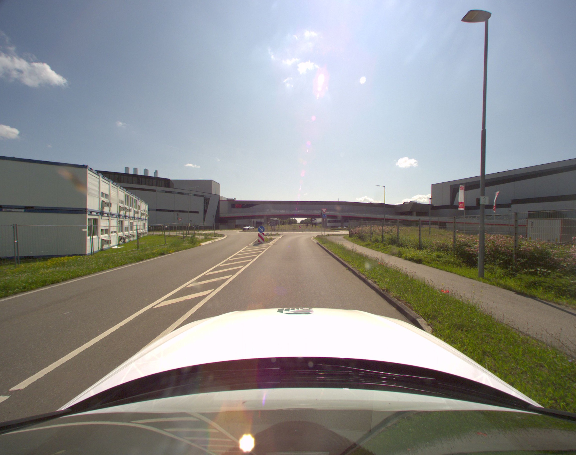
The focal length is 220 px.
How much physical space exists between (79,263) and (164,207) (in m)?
70.6

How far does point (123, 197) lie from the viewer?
862 inches

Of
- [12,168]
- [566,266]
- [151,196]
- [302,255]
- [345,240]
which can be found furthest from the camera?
[151,196]

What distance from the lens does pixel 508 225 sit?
687 centimetres

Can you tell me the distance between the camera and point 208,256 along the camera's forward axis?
11083mm

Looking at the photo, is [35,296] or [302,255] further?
[302,255]

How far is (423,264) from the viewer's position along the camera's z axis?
8.86m

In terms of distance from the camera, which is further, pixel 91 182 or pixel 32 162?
pixel 91 182

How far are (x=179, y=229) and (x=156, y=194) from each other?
67.7 ft

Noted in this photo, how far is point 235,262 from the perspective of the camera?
910 centimetres

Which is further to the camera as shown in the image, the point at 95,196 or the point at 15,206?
the point at 95,196

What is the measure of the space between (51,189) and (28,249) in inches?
141

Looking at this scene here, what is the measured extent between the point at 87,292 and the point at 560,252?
12120 millimetres

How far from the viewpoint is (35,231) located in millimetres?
12381

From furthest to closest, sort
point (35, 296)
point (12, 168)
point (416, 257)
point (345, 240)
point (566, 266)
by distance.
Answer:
1. point (345, 240)
2. point (12, 168)
3. point (416, 257)
4. point (566, 266)
5. point (35, 296)

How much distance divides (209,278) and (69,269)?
16.7 ft

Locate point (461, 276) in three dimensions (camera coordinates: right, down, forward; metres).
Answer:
(5.31, 1.56, 6.75)

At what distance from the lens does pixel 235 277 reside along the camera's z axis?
20.8 ft

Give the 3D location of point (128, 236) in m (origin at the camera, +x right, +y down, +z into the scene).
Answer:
(-17.29, 1.06, 22.72)

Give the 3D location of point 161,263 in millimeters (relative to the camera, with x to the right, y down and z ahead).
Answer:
(-5611, 1579, 9275)

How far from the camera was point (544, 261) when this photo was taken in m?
5.92

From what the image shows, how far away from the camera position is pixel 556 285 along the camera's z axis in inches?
194

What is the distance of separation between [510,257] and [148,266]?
1266 centimetres
